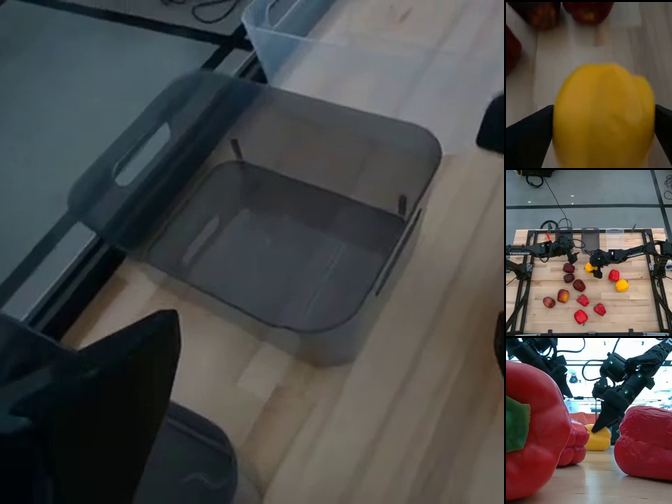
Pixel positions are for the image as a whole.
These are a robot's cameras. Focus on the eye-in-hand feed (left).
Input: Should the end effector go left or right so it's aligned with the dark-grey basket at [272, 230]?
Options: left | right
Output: left
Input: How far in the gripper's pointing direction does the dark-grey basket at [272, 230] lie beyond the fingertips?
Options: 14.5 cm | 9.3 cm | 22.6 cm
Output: 22.6 cm
